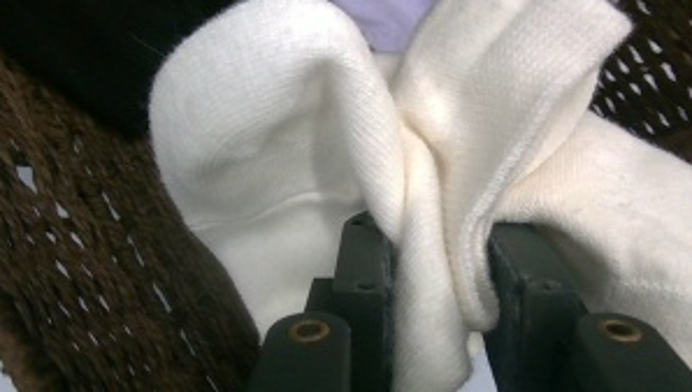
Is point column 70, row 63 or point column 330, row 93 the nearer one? Point column 330, row 93.
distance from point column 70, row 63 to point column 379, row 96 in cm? 21.1 cm.
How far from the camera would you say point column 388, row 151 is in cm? 9.2 cm.
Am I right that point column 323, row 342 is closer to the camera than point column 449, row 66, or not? Yes.
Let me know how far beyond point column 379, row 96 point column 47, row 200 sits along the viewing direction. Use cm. 11.0 cm.
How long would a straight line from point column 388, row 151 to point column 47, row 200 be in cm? 16.2 cm.
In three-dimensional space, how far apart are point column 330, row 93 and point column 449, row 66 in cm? 2.4 cm.
